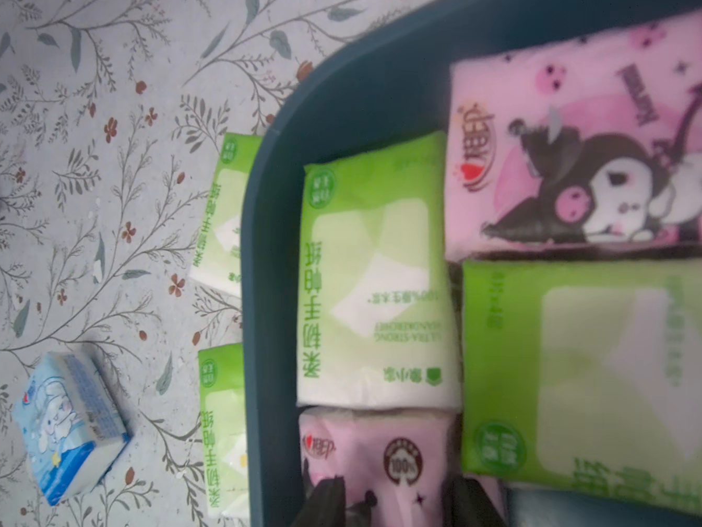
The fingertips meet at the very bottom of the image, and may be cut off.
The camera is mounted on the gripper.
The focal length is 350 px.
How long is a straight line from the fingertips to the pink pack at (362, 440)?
Approximately 1.9 cm.

